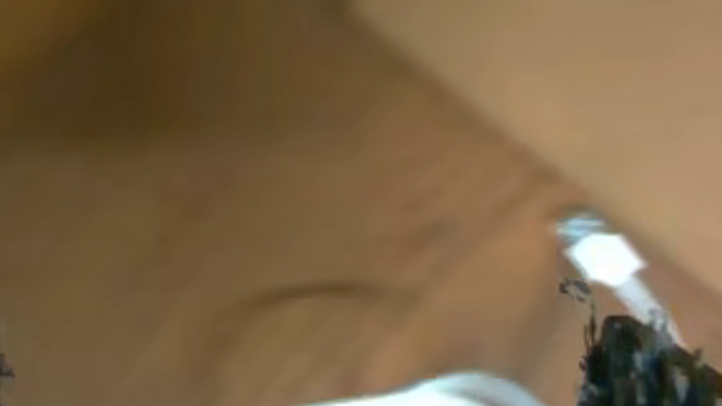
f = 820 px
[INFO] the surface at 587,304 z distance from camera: 11.8 in
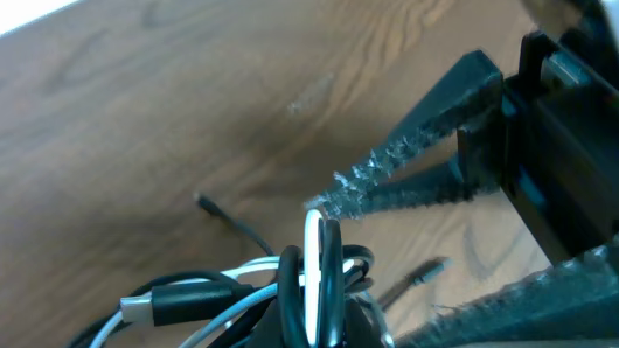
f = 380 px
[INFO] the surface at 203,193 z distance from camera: 14.2 in
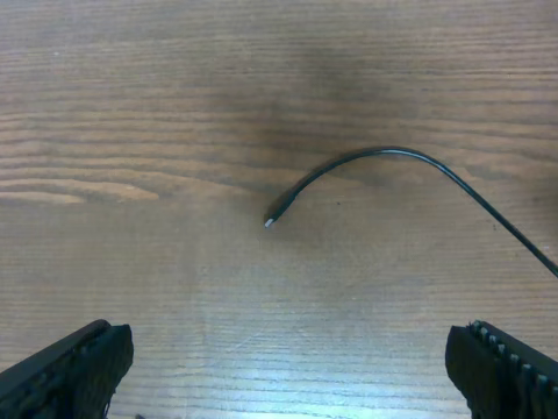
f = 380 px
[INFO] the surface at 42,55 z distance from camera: 13.3 in
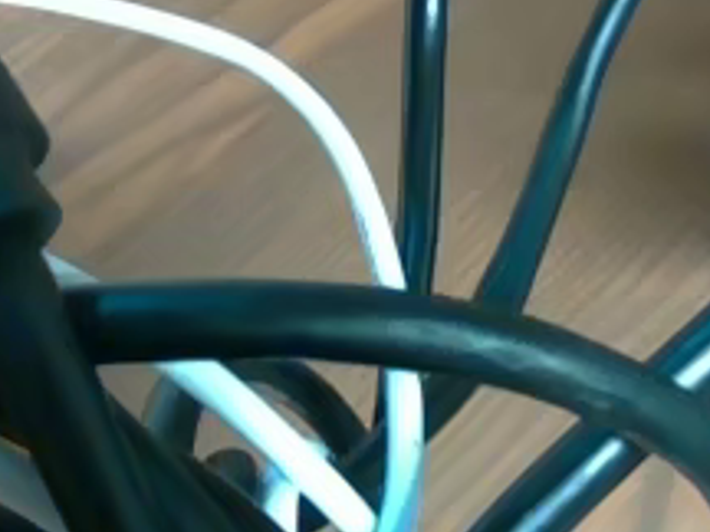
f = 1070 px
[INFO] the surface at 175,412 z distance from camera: 4.7 in
